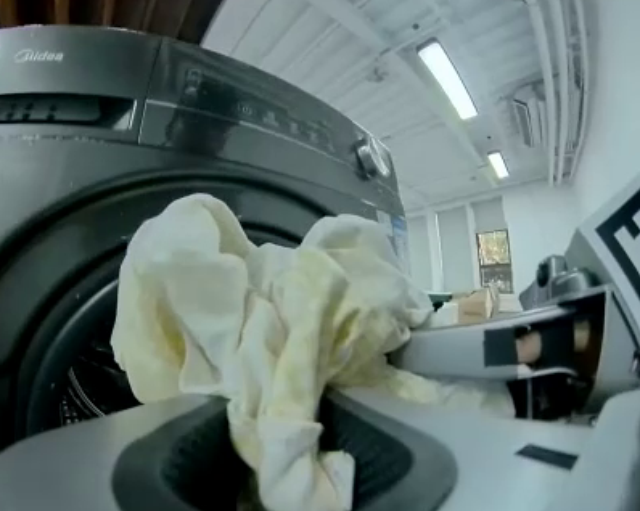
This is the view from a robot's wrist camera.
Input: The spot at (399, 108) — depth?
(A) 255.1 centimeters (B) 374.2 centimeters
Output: A
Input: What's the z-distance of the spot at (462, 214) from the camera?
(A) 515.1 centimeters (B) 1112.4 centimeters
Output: A
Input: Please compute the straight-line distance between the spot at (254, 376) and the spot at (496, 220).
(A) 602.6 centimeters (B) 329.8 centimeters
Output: A
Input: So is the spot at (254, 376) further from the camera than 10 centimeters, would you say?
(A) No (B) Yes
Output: A
